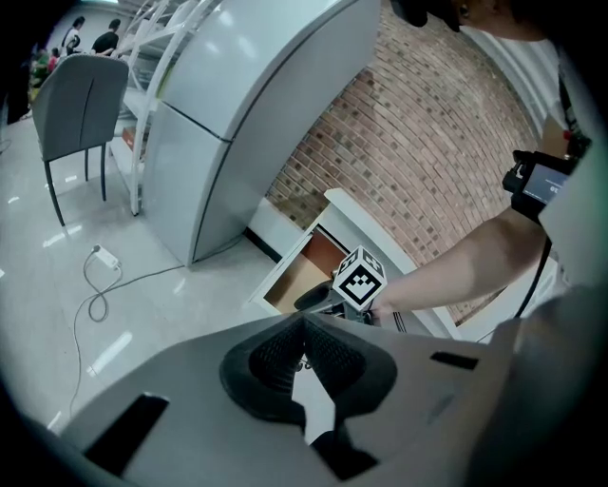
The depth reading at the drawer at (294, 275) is 45.3 cm.
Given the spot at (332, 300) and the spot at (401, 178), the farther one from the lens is the spot at (401, 178).
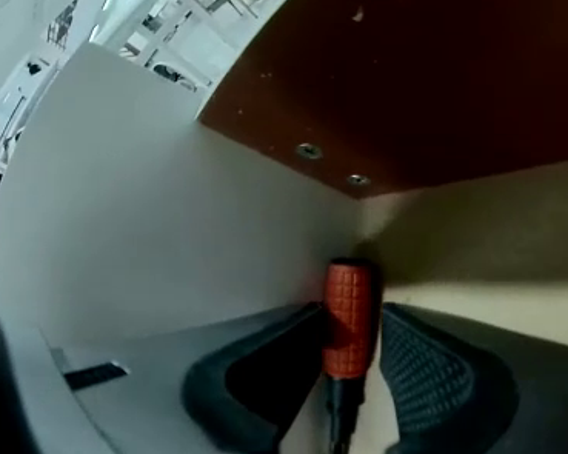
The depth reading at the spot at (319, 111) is 6.4 cm.
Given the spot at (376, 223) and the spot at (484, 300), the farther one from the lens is the spot at (376, 223).
